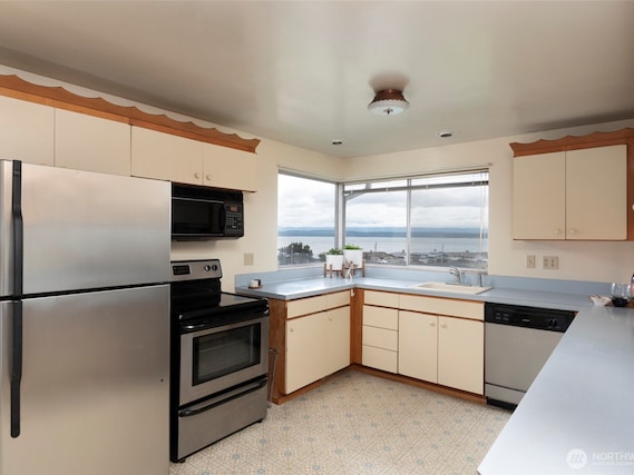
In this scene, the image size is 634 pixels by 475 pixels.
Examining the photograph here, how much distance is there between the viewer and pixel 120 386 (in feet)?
6.08

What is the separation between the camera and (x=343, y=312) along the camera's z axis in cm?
360

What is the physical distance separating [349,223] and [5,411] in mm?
3604

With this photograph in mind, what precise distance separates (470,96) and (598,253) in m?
1.68

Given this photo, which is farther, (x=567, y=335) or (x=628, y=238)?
(x=628, y=238)

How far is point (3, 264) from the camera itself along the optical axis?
4.93 feet

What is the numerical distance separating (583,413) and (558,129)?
2.85 meters

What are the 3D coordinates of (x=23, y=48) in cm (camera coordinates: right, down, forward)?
(-144, -93, 189)

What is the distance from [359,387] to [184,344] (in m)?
1.76

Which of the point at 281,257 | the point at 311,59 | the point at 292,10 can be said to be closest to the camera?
the point at 292,10

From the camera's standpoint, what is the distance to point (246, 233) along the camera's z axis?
339 centimetres

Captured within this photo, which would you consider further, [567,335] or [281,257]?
[281,257]

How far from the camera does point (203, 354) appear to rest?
7.82 feet

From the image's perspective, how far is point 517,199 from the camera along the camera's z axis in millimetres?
3168

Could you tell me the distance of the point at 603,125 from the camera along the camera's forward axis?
3.04 m

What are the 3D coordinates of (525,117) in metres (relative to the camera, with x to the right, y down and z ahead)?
(1.55, -0.90, 2.92)

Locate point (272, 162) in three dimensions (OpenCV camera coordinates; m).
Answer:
(-0.42, -0.70, 3.64)

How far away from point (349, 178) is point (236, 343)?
2517 millimetres

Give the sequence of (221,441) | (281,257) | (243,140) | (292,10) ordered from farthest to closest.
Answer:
(281,257)
(243,140)
(221,441)
(292,10)

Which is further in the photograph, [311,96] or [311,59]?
[311,96]

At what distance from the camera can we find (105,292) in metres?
1.79

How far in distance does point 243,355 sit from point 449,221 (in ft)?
7.98

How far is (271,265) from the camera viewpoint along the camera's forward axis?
3628 mm
